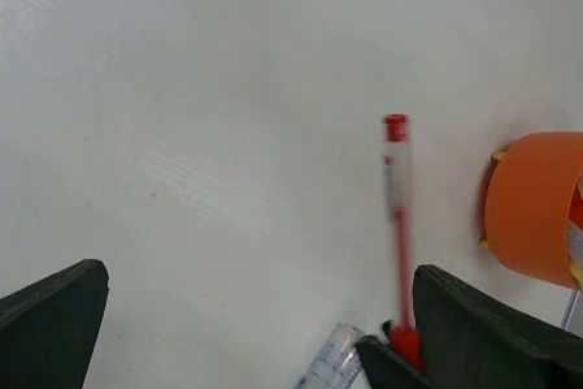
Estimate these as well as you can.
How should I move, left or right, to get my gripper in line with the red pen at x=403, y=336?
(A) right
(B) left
(A) right
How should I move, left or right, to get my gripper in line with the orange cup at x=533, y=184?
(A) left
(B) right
(B) right
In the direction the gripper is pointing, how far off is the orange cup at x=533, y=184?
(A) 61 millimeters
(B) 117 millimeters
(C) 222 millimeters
(C) 222 millimeters
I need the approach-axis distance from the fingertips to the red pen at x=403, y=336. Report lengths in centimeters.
0.7 centimeters
